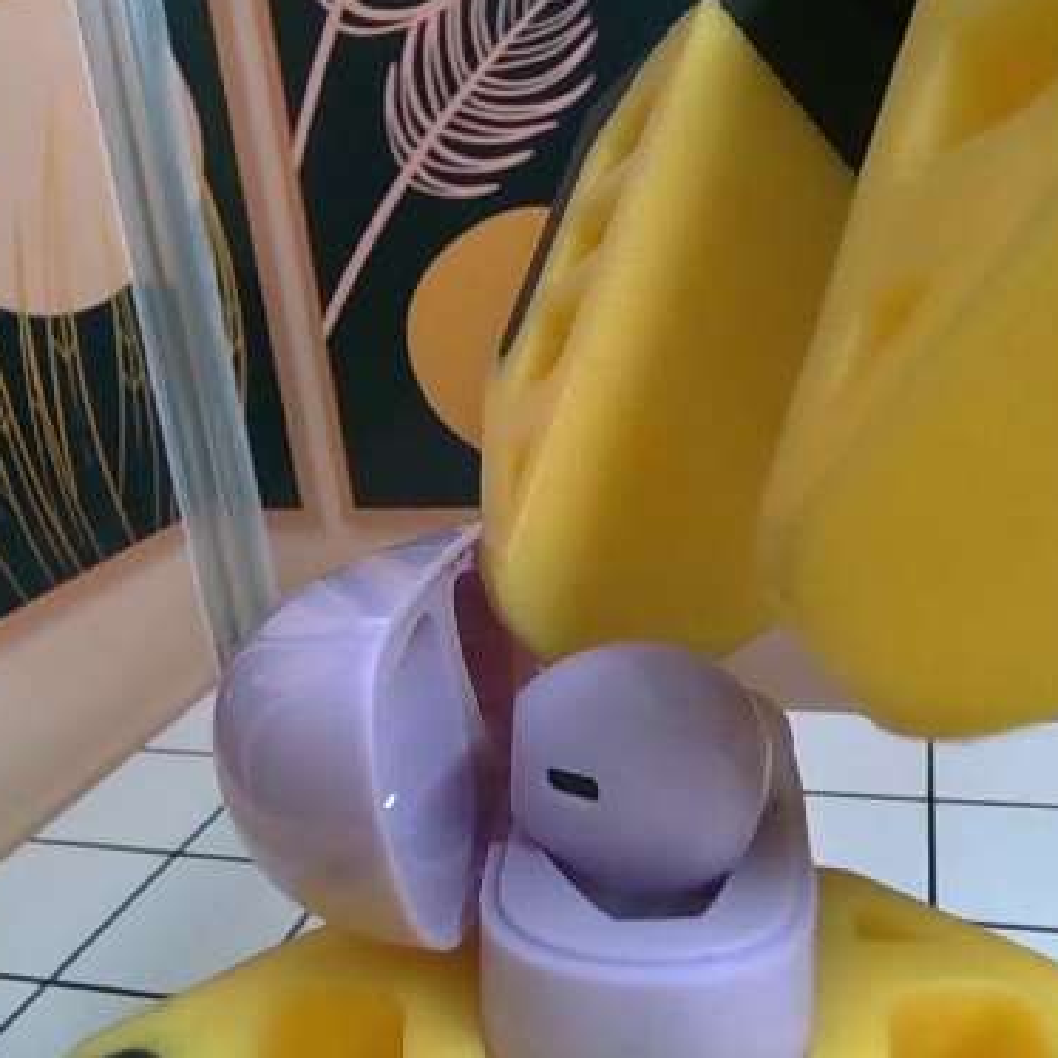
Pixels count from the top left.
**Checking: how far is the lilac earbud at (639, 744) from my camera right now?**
About 6.3cm.

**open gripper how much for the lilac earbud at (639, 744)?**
I'd put it at 1.5cm.

